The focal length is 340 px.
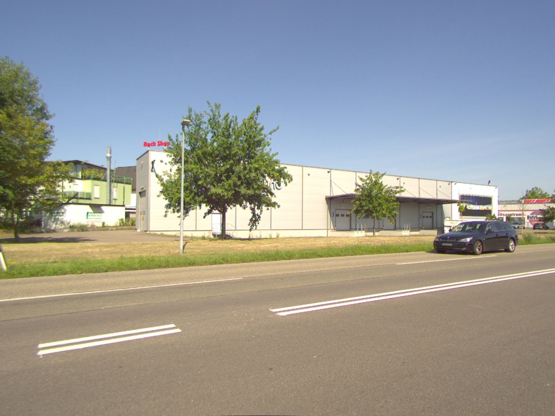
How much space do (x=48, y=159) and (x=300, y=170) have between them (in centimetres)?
3071

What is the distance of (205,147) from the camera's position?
19.3m

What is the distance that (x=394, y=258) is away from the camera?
12.5 meters

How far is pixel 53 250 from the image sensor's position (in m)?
12.7

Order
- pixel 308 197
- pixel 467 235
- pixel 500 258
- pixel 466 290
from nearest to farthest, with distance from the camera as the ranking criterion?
pixel 466 290
pixel 500 258
pixel 467 235
pixel 308 197

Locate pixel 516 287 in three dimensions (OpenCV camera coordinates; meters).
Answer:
(4.85, 1.55, 7.19)

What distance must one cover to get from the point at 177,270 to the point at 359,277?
4.82m

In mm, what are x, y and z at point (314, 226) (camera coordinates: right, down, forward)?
(5048, 2450, 47752)

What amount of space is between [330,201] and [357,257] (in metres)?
37.0

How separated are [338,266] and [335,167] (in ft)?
135

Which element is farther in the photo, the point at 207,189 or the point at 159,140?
the point at 159,140

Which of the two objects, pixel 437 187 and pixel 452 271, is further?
pixel 437 187

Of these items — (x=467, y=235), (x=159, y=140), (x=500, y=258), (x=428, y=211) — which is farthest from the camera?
(x=428, y=211)

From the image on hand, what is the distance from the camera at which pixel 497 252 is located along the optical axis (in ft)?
47.8

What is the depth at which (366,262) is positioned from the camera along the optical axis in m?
11.0

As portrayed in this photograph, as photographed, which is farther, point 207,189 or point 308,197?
point 308,197

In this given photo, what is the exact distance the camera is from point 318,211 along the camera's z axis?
48348mm

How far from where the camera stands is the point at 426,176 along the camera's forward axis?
203ft

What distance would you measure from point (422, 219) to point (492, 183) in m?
23.8

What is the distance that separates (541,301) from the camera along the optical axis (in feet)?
20.1

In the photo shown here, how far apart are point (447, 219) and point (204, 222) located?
39.7 m

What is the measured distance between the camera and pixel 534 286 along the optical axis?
286 inches

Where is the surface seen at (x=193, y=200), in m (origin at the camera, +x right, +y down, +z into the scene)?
(-4.94, -0.41, 19.71)
